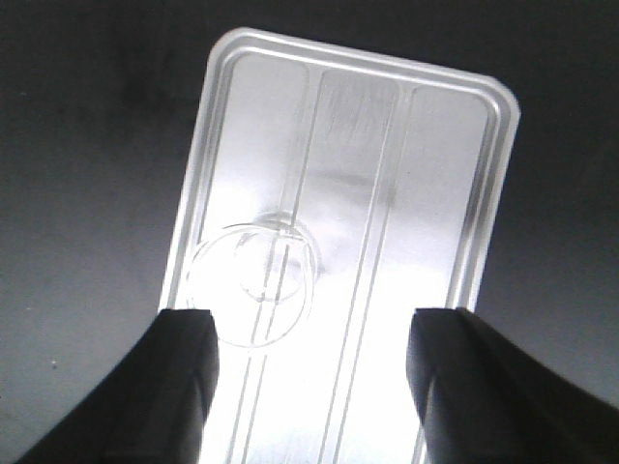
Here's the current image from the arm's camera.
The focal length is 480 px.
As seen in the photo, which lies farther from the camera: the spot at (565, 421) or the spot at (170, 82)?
spot at (170, 82)
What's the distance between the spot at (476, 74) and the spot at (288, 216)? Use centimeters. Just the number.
11.2
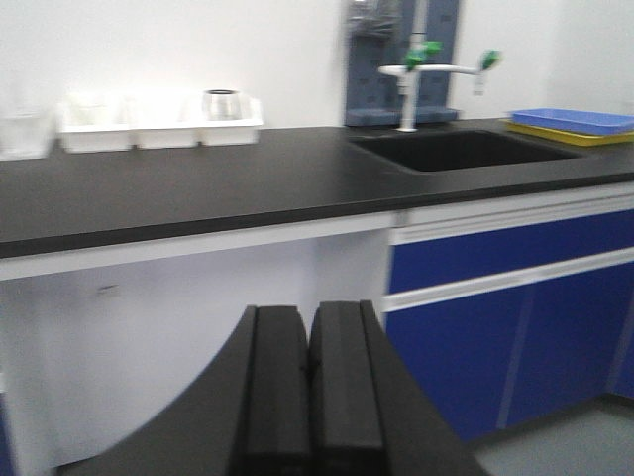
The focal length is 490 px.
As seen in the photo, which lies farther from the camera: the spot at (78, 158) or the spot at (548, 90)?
spot at (548, 90)
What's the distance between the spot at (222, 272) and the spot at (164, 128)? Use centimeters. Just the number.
37.7
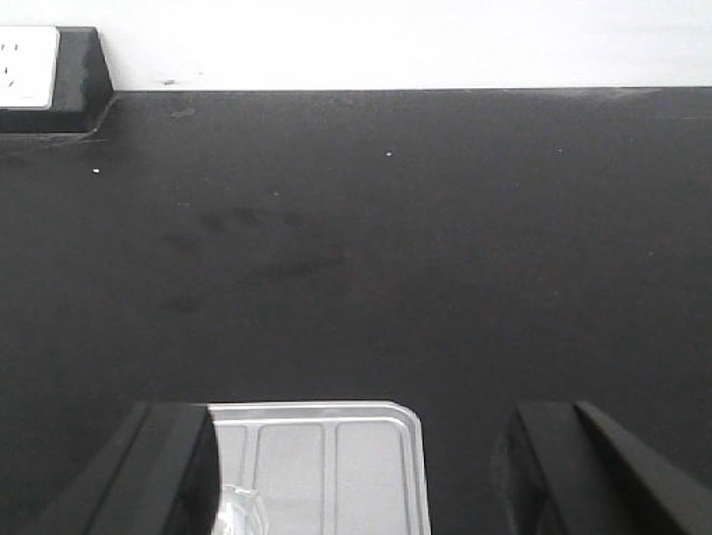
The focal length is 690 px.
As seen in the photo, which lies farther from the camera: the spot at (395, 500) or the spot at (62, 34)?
spot at (62, 34)
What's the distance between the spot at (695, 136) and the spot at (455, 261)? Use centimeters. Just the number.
31.2
